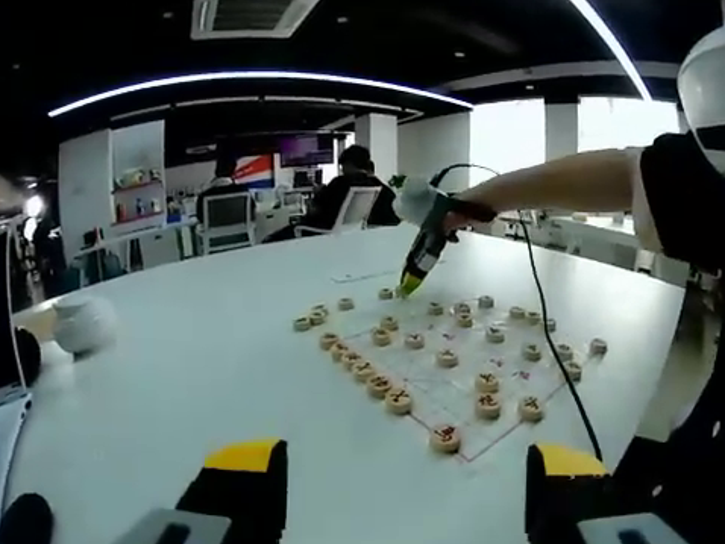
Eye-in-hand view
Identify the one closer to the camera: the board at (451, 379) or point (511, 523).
point (511, 523)

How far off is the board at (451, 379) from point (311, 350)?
18cm

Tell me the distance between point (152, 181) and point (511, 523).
419cm

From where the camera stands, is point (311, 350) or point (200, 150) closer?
point (311, 350)

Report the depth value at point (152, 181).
312cm

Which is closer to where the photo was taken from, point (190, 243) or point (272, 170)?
point (190, 243)

